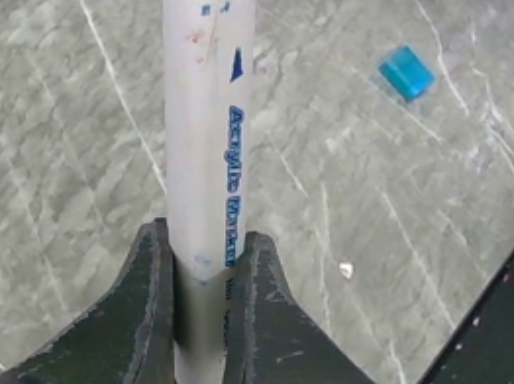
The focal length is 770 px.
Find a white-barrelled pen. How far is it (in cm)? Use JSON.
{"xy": [210, 75], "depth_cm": 10.1}
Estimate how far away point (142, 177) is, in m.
0.441
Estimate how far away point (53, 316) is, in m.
0.398
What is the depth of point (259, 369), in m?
0.082
